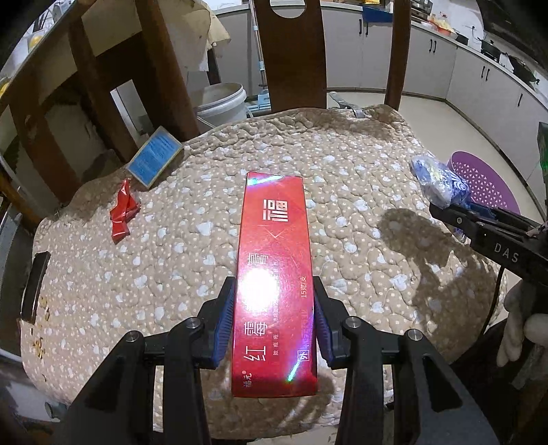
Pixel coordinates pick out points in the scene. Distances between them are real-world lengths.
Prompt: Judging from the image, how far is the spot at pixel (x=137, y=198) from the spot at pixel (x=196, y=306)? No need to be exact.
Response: about 200 millimeters

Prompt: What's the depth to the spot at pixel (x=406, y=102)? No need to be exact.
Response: about 1275 millimeters

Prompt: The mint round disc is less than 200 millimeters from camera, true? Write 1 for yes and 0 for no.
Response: not visible

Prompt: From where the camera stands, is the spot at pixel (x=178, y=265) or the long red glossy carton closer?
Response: the long red glossy carton

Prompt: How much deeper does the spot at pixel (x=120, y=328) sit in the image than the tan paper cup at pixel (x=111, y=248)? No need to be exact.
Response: not visible

